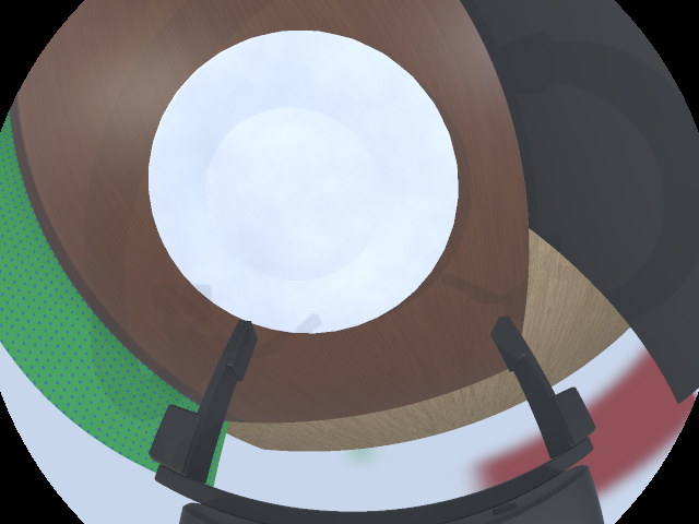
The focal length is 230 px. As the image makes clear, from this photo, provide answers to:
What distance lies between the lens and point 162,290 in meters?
0.239

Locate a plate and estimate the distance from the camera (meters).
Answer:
(303,181), 0.169 meters

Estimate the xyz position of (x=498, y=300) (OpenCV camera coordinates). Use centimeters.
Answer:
(18.4, 4.8, 24.2)

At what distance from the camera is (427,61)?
11.9 centimetres

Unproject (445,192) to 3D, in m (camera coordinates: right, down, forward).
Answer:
(0.071, -0.051, 0.157)

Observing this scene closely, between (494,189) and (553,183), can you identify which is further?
(553,183)

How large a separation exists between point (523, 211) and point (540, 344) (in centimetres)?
254.2

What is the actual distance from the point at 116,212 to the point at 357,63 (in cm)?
30.5

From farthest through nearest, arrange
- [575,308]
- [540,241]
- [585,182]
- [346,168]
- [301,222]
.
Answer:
[575,308]
[540,241]
[585,182]
[301,222]
[346,168]

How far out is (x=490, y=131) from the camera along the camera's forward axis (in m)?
0.145

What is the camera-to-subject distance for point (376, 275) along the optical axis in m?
0.207

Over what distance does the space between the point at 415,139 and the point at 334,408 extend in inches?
18.18

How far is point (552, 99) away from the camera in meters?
0.261

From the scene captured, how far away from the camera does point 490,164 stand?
160 mm

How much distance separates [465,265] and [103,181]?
0.433 meters

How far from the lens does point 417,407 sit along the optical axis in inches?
89.34

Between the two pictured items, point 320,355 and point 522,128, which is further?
point 522,128

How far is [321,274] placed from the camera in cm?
21.6
